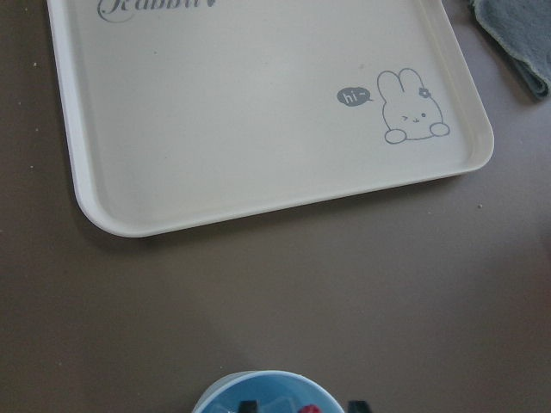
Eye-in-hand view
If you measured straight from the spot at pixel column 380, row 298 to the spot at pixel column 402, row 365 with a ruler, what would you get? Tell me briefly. Roughly 4.5 centimetres in a straight line.
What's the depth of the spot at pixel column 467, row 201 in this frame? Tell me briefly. 31.1 centimetres from the camera.
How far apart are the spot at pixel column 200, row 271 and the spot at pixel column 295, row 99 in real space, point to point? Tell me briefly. ~14.4 centimetres
